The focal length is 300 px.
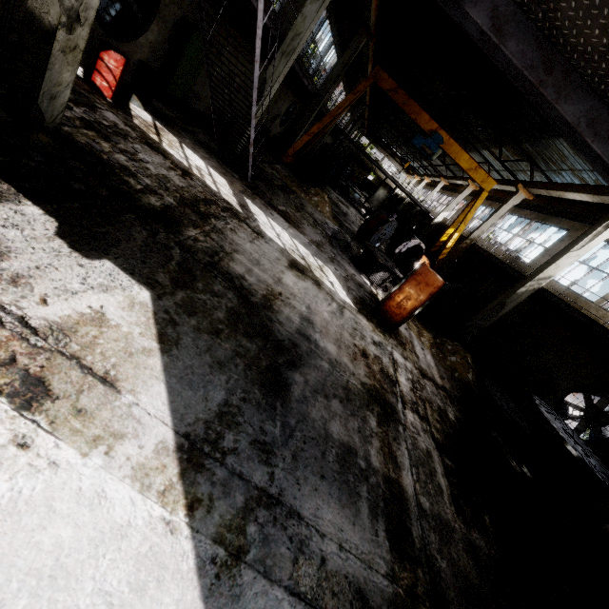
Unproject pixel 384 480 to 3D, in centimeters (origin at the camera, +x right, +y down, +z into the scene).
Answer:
(113, 248, 430)

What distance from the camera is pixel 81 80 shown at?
23.8ft

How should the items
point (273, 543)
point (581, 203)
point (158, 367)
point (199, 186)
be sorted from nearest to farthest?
point (273, 543) < point (158, 367) < point (199, 186) < point (581, 203)

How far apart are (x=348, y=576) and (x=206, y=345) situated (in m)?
2.85

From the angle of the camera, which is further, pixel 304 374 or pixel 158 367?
pixel 304 374

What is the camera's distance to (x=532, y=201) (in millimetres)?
21938

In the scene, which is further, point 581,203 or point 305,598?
point 581,203

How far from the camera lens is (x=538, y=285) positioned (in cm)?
1183

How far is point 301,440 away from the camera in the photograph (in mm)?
3799

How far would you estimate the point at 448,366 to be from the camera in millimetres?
10477

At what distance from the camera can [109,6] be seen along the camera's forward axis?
7535mm

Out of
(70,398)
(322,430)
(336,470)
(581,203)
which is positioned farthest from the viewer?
(581,203)

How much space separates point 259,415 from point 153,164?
5.95m

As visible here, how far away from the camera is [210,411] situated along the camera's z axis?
3248 mm

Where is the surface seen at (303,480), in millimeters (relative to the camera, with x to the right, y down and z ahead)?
(-16, 1961, 3400)

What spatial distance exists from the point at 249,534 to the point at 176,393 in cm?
146

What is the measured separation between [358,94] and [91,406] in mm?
19421

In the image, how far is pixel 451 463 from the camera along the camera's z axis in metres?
5.89

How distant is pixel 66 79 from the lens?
456 cm

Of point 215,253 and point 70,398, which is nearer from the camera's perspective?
point 70,398

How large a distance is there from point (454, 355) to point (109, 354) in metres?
10.6

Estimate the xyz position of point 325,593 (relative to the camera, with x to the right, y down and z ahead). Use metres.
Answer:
(0.19, 2.57, 2.71)

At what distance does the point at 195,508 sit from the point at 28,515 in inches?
43.1
